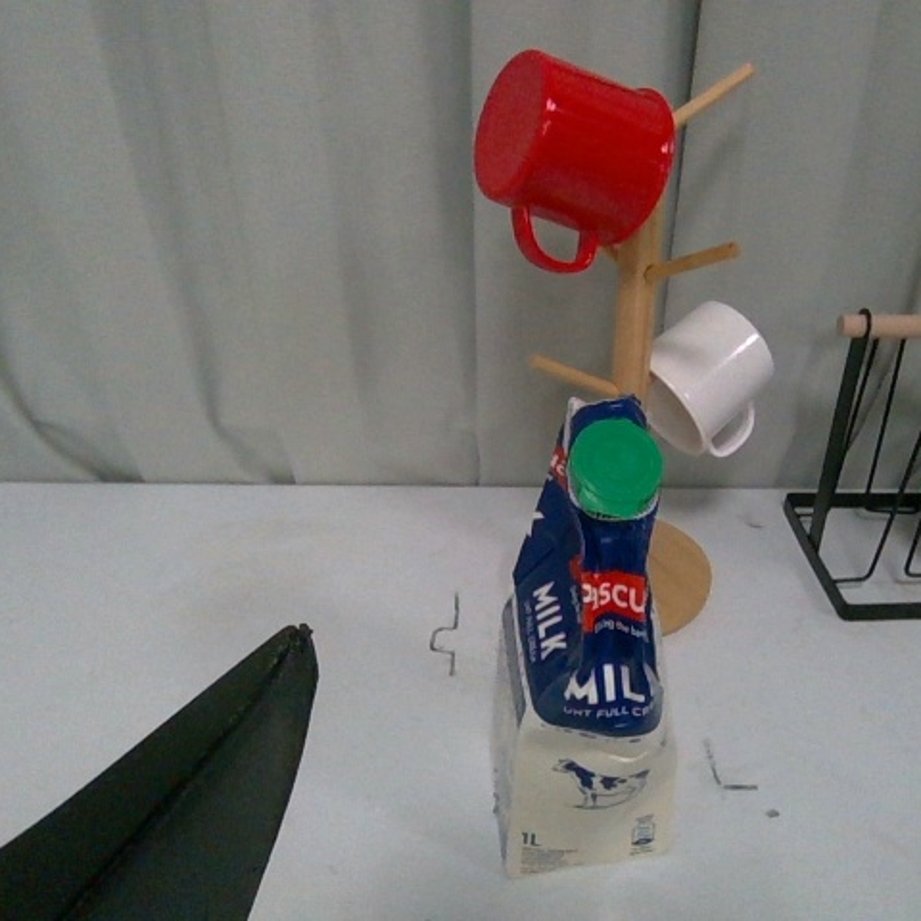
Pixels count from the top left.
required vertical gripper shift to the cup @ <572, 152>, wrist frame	up by 2.4 cm
